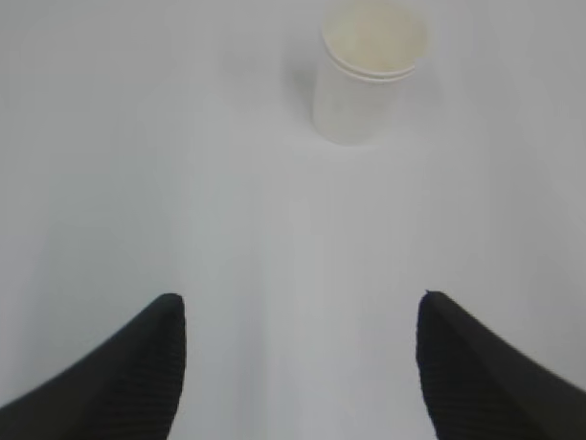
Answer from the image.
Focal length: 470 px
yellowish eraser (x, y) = Can't see any yellowish eraser.
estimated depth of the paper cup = 292 mm.
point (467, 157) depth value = 381 mm.
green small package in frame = No.
